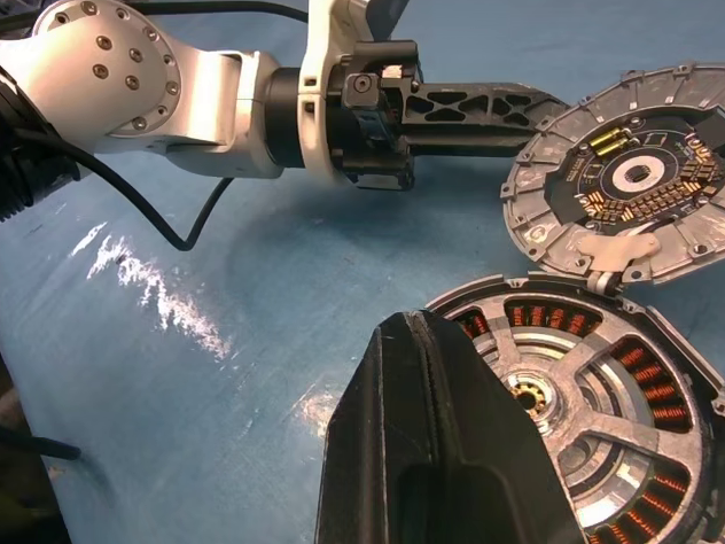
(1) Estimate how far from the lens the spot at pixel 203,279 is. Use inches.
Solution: Depth: 10.1 inches.
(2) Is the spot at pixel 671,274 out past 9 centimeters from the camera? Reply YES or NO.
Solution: YES
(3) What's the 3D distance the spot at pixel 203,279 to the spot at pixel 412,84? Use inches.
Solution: The distance is about 6.1 inches.
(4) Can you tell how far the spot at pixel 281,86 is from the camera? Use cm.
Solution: The depth is 19.2 centimeters.
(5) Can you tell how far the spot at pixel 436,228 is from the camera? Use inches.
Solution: 8.7 inches.
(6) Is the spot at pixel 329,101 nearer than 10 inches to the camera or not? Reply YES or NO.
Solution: YES
